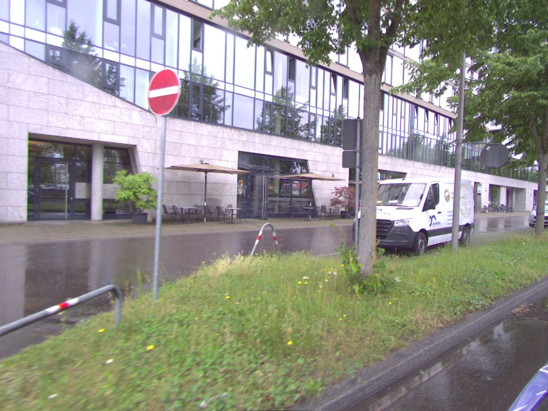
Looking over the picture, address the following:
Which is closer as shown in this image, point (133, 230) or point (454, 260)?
point (454, 260)

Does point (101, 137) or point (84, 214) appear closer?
point (101, 137)

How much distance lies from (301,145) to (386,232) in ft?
44.4

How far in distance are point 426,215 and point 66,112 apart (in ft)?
45.6

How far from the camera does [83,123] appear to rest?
1410 centimetres

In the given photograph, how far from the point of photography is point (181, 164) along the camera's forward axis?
16.9 metres

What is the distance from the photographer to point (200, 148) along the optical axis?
1747cm

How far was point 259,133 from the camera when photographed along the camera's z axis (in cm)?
1976

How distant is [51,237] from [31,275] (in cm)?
553

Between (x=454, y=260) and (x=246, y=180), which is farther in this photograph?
(x=246, y=180)

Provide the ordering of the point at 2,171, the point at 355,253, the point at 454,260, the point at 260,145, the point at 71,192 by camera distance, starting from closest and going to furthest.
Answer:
the point at 454,260
the point at 355,253
the point at 2,171
the point at 71,192
the point at 260,145

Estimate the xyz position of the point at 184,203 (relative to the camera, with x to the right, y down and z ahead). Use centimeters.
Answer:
(-447, -10, 1705)

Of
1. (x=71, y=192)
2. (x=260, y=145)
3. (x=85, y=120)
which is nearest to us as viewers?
(x=85, y=120)

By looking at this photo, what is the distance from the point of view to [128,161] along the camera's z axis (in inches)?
664

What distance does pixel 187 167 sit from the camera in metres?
16.6

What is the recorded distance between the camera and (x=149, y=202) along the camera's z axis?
14.5m

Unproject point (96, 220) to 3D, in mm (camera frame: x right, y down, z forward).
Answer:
(-7920, 656, 15259)

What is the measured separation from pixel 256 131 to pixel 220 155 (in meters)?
2.94

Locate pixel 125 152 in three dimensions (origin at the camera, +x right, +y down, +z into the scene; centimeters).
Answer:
(-757, -259, 1739)

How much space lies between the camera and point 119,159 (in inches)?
702

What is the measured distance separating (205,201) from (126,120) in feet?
17.3

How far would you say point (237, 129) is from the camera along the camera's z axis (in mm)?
18830

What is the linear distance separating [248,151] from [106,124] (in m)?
7.56
